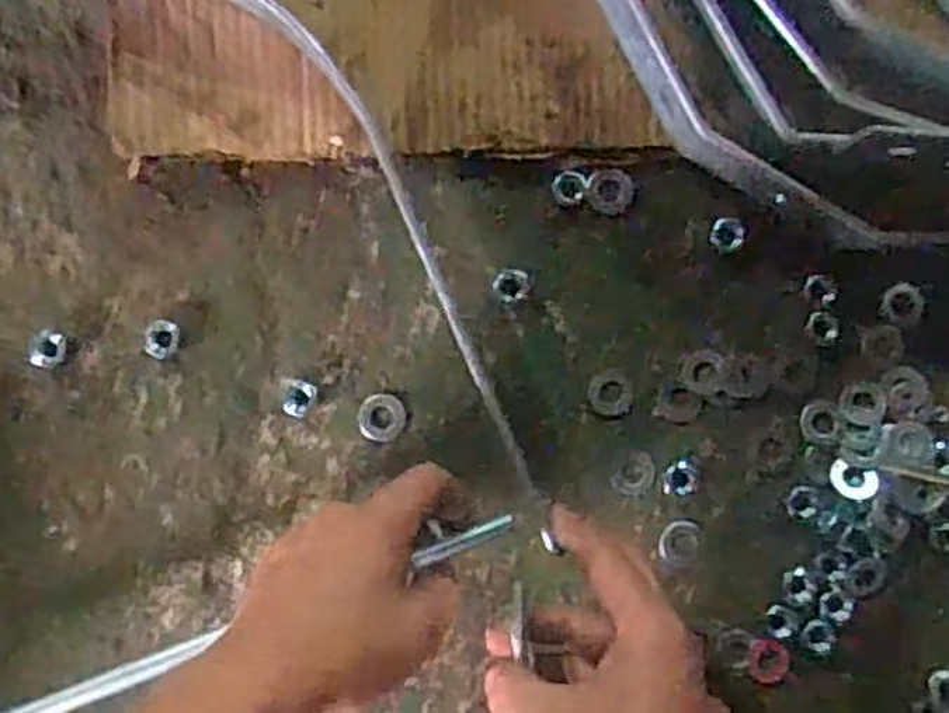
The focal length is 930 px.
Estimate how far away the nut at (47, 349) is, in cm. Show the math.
Opposite edges: (28, 349), (67, 349)
Physical size ≈ 2.1 cm
Apparent size = 67 - 28 = 39 px
Distance = focal length · physical size / apparent size = 930 · 2.1 / 39 = 50.1 cm
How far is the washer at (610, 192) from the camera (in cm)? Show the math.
Opposite edges: (585, 192), (635, 192)
Physical size ≈ 2.8 cm
Apparent size = 635 - 585 = 50 px
Distance = focal length · physical size / apparent size = 930 · 2.8 / 50 = 52.1 cm
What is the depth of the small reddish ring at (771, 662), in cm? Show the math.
Opposite edges: (768, 638), (768, 686)
Physical size ≈ 2.6 cm
Apparent size = 686 - 638 = 48 px
Distance = focal length · physical size / apparent size = 930 · 2.6 / 48 = 50.4 cm
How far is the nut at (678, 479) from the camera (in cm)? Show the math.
Opposite edges: (680, 457), (680, 497)
Physical size ≈ 2.2 cm
Apparent size = 497 - 457 = 40 px
Distance = focal length · physical size / apparent size = 930 · 2.2 / 40 = 51.2 cm
